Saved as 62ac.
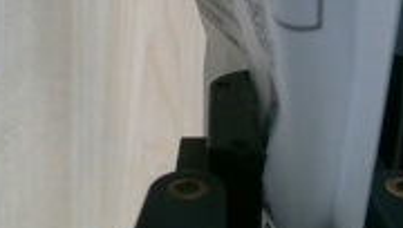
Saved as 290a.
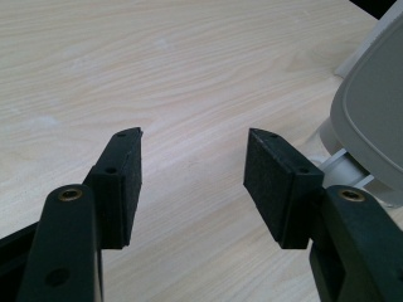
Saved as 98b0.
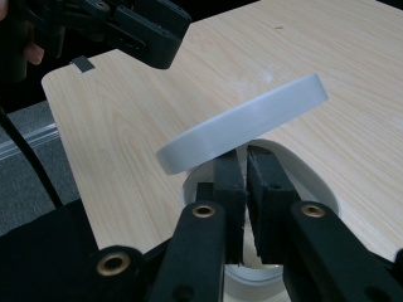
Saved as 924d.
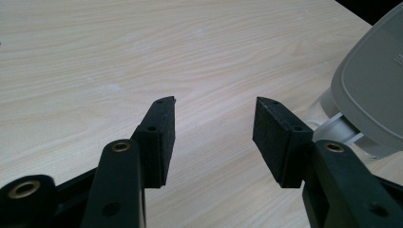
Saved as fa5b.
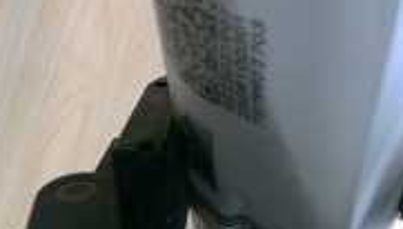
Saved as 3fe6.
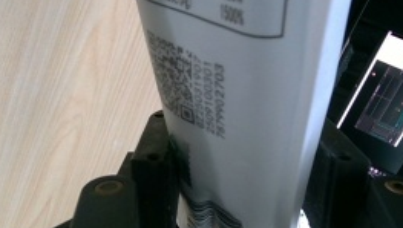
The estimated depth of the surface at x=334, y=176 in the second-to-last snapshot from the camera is 7 cm.
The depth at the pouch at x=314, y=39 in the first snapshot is 5 cm.
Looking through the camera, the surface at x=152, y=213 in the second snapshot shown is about 21 cm away.
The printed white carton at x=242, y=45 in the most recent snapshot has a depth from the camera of 6 cm.
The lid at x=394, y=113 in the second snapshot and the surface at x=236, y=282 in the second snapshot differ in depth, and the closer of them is the lid at x=394, y=113 in the second snapshot.
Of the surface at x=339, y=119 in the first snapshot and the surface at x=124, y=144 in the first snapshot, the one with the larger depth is the surface at x=124, y=144 in the first snapshot.
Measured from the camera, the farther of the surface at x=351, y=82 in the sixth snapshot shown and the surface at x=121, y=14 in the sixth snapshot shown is the surface at x=351, y=82 in the sixth snapshot shown.
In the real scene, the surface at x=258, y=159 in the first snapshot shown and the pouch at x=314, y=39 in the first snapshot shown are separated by 3 cm, point to point.
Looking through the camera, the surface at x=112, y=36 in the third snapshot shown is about 16 cm away.
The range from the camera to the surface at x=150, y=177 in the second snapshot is 22 cm.
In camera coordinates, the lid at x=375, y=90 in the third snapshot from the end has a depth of 13 cm.
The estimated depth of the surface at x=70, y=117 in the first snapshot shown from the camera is 24 cm.
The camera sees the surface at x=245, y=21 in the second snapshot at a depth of 41 cm.
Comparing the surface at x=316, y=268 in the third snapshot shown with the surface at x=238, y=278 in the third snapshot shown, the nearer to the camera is the surface at x=316, y=268 in the third snapshot shown.
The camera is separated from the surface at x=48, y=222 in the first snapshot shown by 24 cm.
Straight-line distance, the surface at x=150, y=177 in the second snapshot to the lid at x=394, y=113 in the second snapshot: 16 cm.
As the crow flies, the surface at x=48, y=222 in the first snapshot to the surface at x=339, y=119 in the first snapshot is 21 cm.
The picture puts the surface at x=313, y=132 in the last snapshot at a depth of 6 cm.
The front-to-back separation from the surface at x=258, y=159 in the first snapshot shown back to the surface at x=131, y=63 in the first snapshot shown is 18 cm.
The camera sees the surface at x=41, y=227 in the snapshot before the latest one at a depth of 6 cm.
